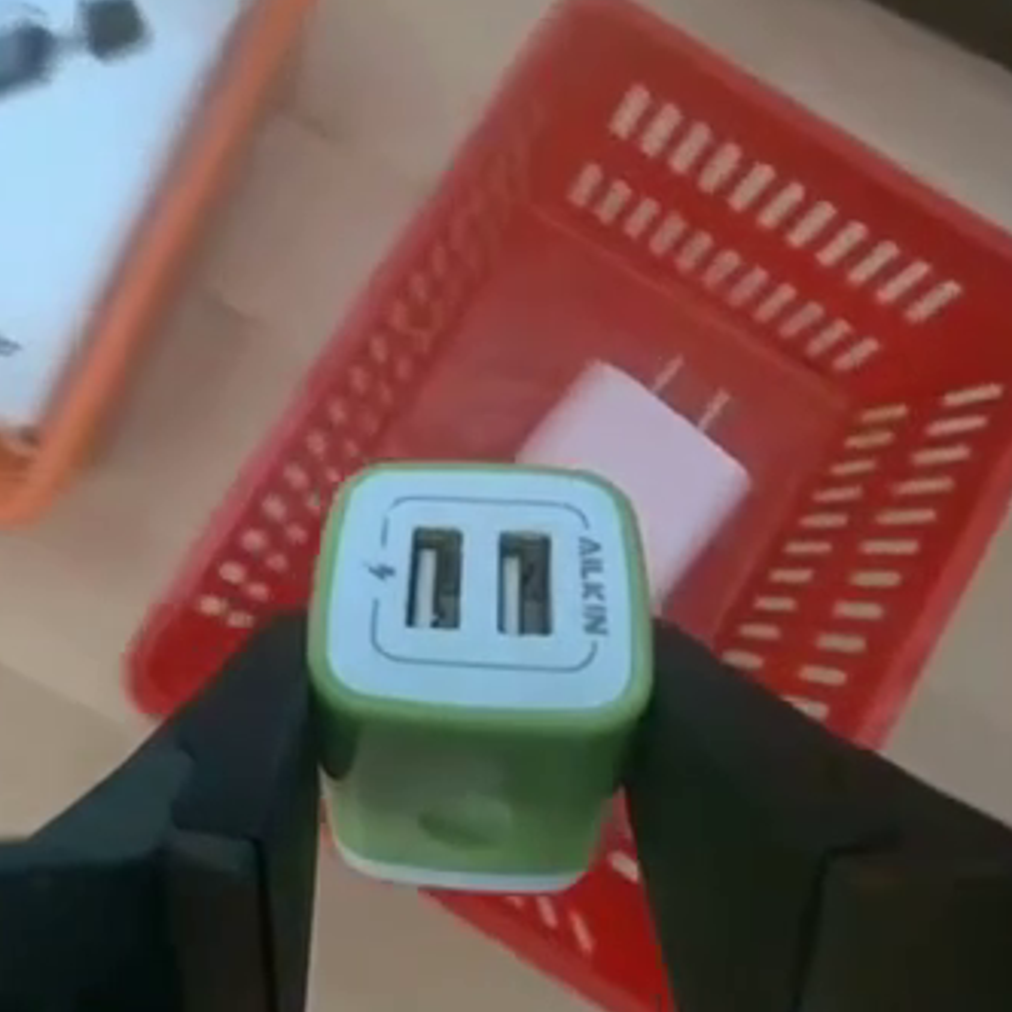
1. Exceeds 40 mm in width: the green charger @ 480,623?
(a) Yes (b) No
b
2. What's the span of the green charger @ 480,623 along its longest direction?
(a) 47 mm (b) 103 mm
a
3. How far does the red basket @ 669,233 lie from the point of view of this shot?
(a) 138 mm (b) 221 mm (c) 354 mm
b
